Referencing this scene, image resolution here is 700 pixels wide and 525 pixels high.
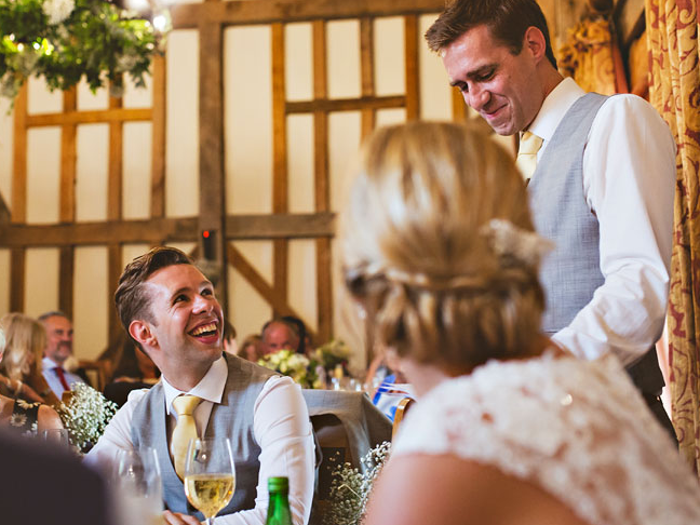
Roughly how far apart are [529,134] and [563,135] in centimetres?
18

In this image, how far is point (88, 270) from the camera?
9172mm

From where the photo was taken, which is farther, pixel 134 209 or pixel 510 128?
pixel 134 209

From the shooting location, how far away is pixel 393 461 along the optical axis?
2.95 feet

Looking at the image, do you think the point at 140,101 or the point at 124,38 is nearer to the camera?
the point at 124,38

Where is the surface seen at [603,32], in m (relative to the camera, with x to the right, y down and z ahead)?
(1.34, -1.22, 4.83)

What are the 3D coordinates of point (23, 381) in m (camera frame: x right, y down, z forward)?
(-1.79, 0.65, 4.81)

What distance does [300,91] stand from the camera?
9169mm

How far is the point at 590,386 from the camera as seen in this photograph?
942mm

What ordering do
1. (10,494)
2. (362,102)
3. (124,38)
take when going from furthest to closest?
(362,102) > (124,38) > (10,494)

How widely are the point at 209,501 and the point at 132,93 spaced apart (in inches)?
324

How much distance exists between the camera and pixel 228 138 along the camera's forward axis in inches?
362

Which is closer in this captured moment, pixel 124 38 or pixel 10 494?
pixel 10 494

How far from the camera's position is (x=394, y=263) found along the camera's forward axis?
931 millimetres

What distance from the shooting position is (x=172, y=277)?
2.40 metres

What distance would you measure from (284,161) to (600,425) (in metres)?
8.32

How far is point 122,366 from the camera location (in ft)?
19.3

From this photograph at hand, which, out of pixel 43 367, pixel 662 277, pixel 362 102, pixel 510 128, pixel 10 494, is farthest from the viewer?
pixel 362 102

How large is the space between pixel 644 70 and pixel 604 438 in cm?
407

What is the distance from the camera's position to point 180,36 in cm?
928

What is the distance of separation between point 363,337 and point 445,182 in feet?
0.74

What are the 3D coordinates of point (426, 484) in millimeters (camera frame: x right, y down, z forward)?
(71, 209, 847)

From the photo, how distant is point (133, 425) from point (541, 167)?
1.20 m
